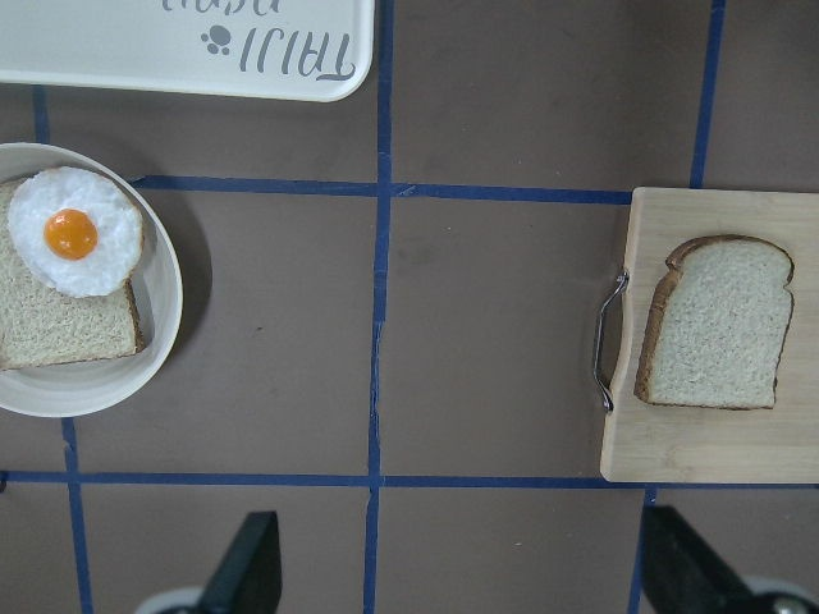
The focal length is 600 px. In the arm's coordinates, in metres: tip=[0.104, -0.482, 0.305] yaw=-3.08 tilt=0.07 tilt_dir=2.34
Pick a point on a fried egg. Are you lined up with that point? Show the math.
Fried egg: at (74, 227)
Spot straight below the gripper: (410, 317)
Gap right in the image ~ -0.229 m
Gap up in the image ~ 0.076 m
Image right, in the arm's axes = (cos(yaw), sin(yaw)) = (cos(-3.08), sin(-3.08)) = (-0.998, -0.062)
Image up, in the arm's axes = (-sin(yaw), cos(yaw)) = (0.062, -0.998)
Move = gap right * image right + gap up * image up = -0.229 * (-0.998, -0.062) + 0.076 * (0.062, -0.998) = (0.233, -0.062) m
Goal = tip + move = (0.104, -0.482) + (0.233, -0.062) = (0.337, -0.544) m
Distance to move = sqrt(0.233**2 + (-0.062)**2) = 0.241 m
Lined up (within 0.02 m)? 0.241 >= 0.02, so no
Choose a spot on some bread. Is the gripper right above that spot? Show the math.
Bread: at (721, 310)
Spot straight below the gripper: (410, 317)
Gap right in the image ~ 0.233 m
Gap up in the image ~ 0.002 m
Image right, in the arm's axes = (cos(yaw), sin(yaw)) = (cos(-3.08), sin(-3.08)) = (-0.998, -0.062)
Image up, in the arm's axes = (-sin(yaw), cos(yaw)) = (0.062, -0.998)
Move = gap right * image right + gap up * image up = 0.233 * (-0.998, -0.062) + 0.002 * (0.062, -0.998) = (-0.232, -0.016) m
Goal = tip + move = (0.104, -0.482) + (-0.232, -0.016) = (-0.128, -0.498) m
Distance to move = sqrt((-0.232)**2 + (-0.016)**2) = 0.233 m
Lined up (within 0.02 m)? 0.233 >= 0.02, so no
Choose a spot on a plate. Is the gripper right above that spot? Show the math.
Plate: at (60, 390)
Spot straight below the gripper: (410, 317)
Gap right in the image ~ -0.266 m
Gap up in the image ~ -0.047 m
Image right, in the arm's axes = (cos(yaw), sin(yaw)) = (cos(-3.08), sin(-3.08)) = (-0.998, -0.062)
Image up, in the arm's axes = (-sin(yaw), cos(yaw)) = (0.062, -0.998)
Move = gap right * image right + gap up * image up = -0.266 * (-0.998, -0.062) + (-0.047) * (0.062, -0.998) = (0.263, 0.063) m
Goal = tip + move = (0.104, -0.482) + (0.263, 0.063) = (0.367, -0.419) m
Distance to move = sqrt(0.263**2 + 0.063**2) = 0.270 m
Lined up (within 0.02 m)? 0.270 >= 0.02, so no
